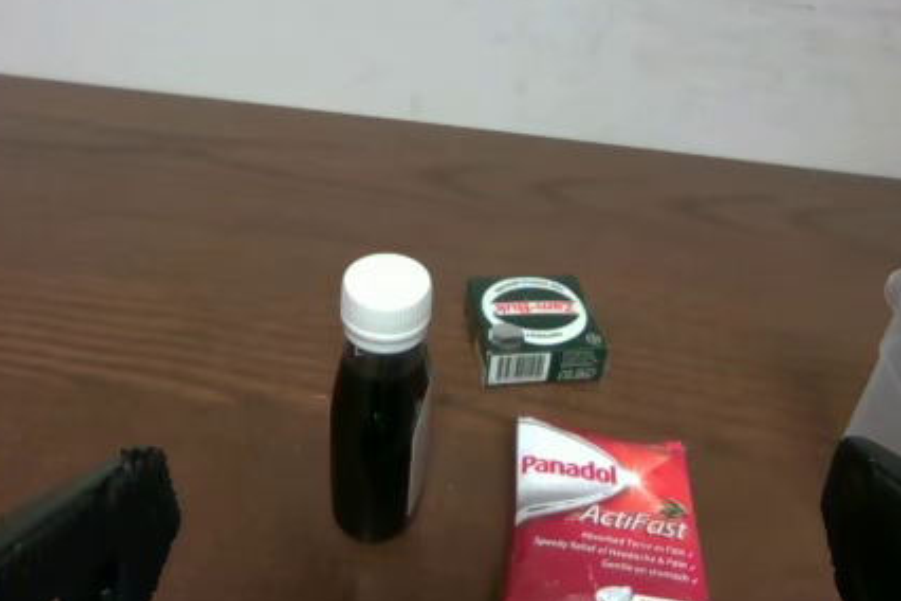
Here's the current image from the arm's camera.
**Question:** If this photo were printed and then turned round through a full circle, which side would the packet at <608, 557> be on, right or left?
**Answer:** Right

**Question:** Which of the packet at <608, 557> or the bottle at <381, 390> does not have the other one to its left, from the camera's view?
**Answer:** The bottle

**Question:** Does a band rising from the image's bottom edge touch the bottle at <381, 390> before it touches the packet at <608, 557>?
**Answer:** No

